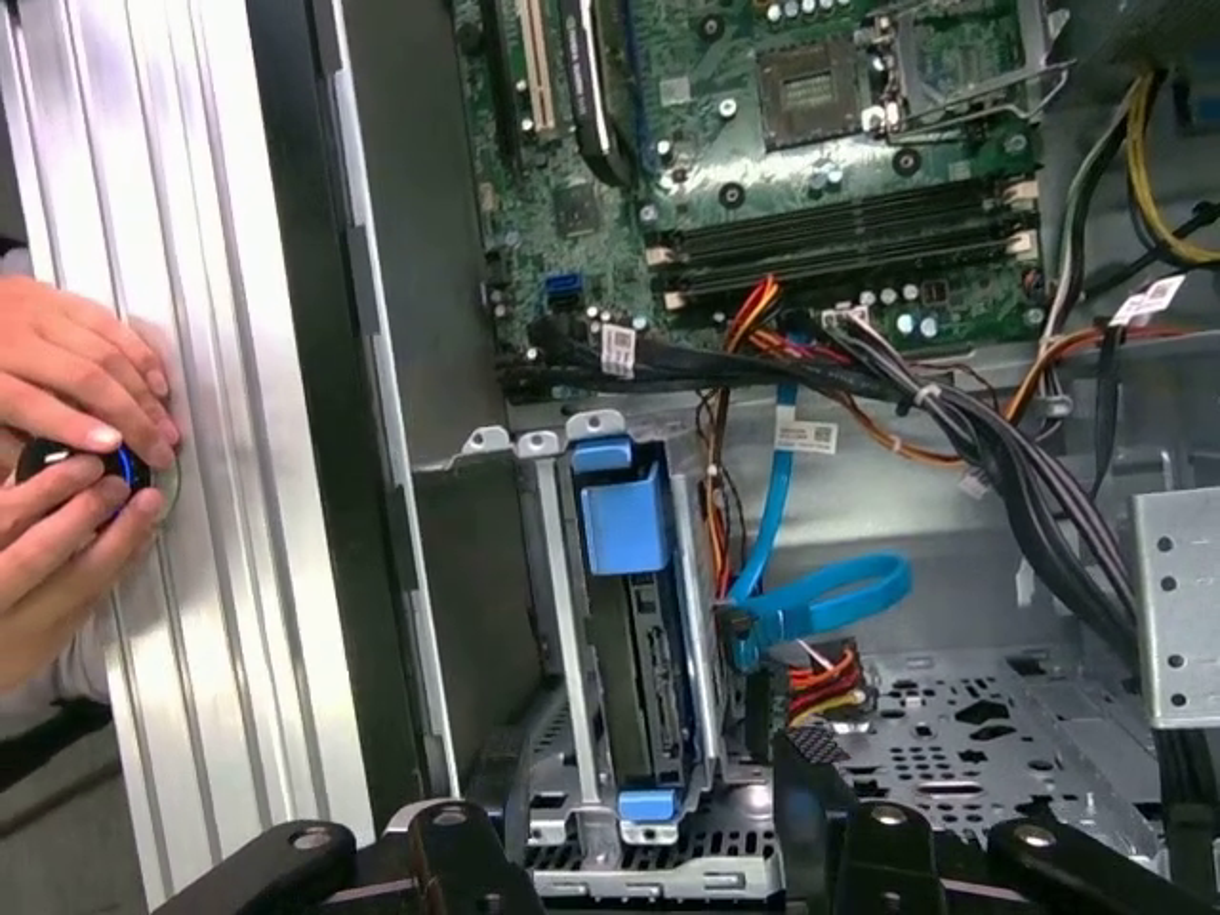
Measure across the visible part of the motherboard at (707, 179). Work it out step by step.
Real span ≈ 24.4 cm
Opposite edges: (477, 179), (1036, 179)
Span in pixels = 1036 - 477 = 559 px
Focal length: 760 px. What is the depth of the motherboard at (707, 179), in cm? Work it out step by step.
Distance from the camera = focal length × real span / span in pixels = 760 × 24.4 / 559 = 33.2 cm
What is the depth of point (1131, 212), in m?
0.291
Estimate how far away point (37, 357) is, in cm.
38.7
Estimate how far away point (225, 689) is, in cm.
44.5
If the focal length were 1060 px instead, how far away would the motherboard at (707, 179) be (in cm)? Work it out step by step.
Distance from the camera = focal length × real span / span in pixels = 1060 × 24.4 / 559 = 46.3 cm
